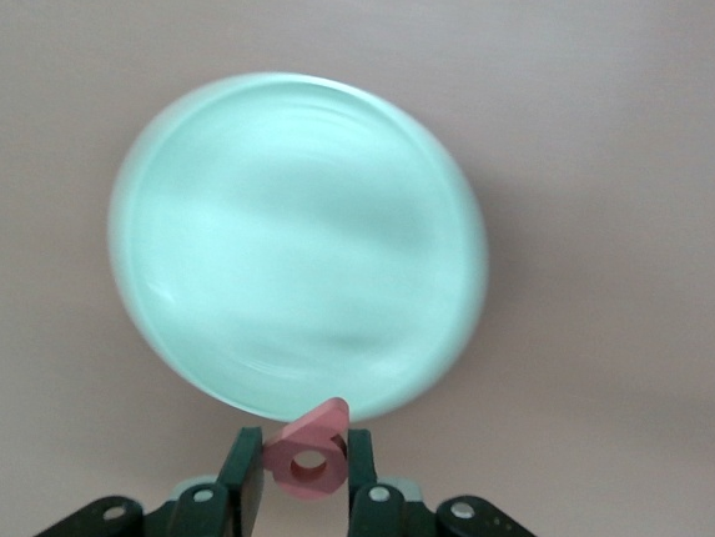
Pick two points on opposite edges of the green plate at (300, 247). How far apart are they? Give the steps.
Physical size ≈ 21.1 cm
Edges: (110, 247), (486, 247)
Size in the image = 486 - 110 = 376 px
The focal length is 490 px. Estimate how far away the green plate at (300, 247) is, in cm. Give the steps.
Depth = focal length · physical size / size in the image = 490 · 21.1 / 376 = 27.5 cm
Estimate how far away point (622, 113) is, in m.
0.24
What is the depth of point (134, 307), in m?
0.28
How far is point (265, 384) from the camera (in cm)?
30.5
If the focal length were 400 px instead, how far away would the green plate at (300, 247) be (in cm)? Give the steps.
Depth = focal length · physical size / size in the image = 400 · 21.1 / 376 = 22.4 cm
